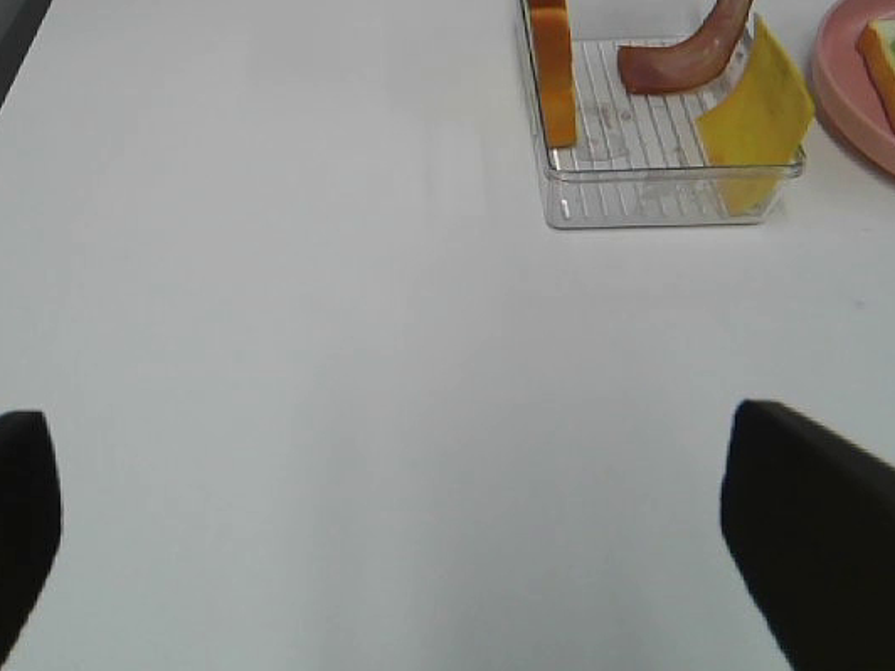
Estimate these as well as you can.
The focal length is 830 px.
- how much do we shift the wrist sideways to center the fingers on the bread slice located at <544, 15>
Round it.
- right by 9 cm
- What's the remaining forward stroke to the bread slice located at <544, 15>? Round it.
- approximately 35 cm
